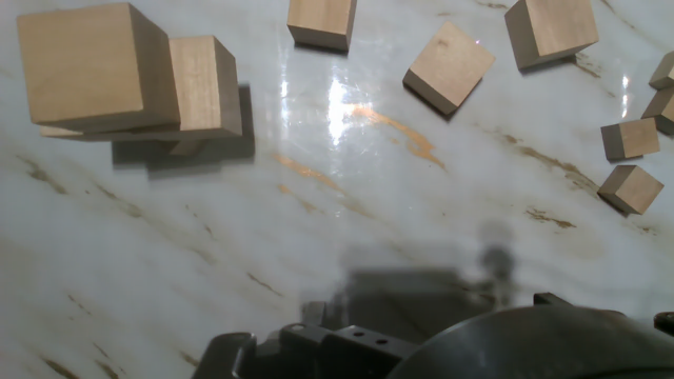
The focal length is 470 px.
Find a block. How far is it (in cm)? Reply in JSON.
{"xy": [95, 47], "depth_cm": 25.0}
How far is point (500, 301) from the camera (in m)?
0.427
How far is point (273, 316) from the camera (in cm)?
42.6
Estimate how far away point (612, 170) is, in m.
0.425
